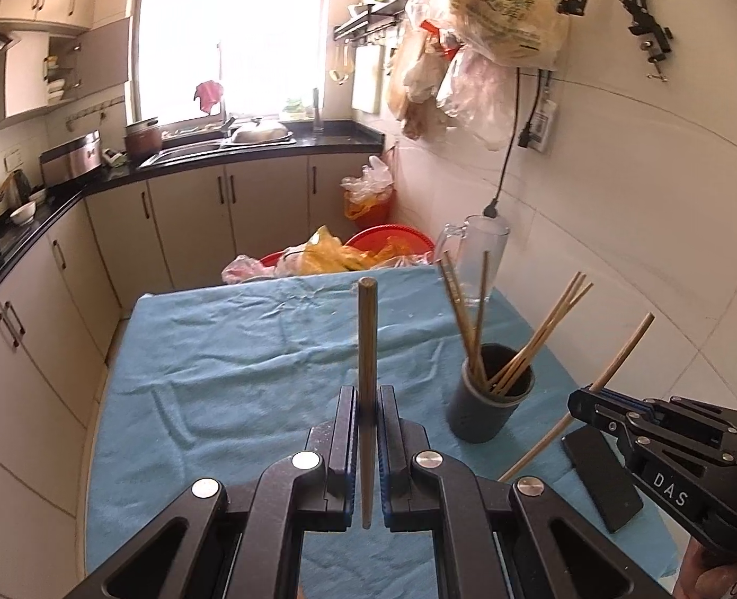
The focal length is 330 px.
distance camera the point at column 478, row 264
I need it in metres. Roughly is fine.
0.54
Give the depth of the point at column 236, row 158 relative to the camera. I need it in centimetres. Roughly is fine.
122
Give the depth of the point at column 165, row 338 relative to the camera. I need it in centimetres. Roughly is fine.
45
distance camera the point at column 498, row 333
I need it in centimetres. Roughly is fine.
52
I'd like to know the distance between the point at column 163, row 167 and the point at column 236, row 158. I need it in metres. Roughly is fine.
0.33
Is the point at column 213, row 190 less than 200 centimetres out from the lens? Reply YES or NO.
YES
